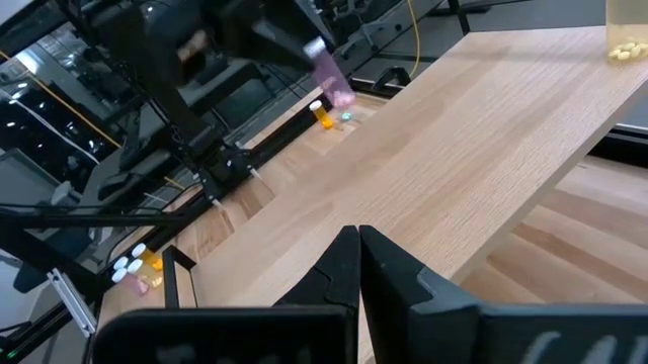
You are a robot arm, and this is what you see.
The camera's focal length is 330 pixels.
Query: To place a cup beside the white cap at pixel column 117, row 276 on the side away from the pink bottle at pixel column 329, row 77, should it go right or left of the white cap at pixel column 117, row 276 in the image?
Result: left
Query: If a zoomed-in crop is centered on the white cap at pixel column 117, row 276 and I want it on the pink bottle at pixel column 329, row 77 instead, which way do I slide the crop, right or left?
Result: right
